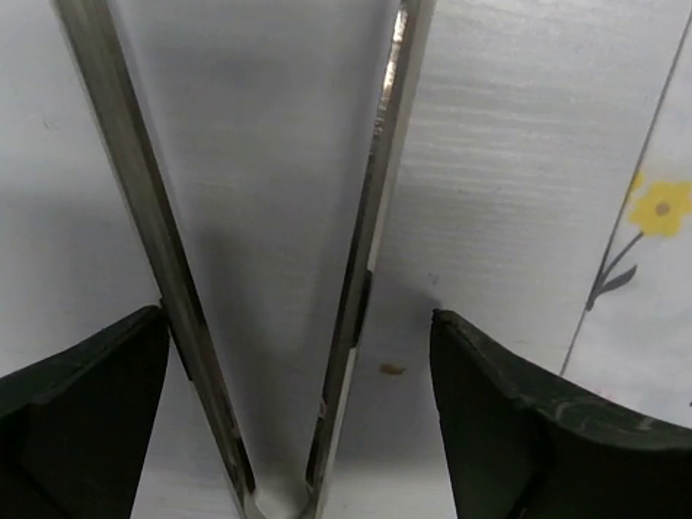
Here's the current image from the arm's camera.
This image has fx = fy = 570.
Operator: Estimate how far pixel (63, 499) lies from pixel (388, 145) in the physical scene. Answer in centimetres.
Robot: 9.5 centimetres or so.
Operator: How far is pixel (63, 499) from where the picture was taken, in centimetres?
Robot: The camera is 8.9 centimetres from pixel (63, 499).
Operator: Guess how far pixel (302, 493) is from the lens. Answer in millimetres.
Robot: The camera is 180 millimetres from pixel (302, 493).
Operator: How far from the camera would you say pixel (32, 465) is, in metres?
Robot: 0.080 metres.
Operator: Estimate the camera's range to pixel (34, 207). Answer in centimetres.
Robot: Close to 13.5 centimetres.
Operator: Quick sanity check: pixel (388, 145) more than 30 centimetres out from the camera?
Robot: No
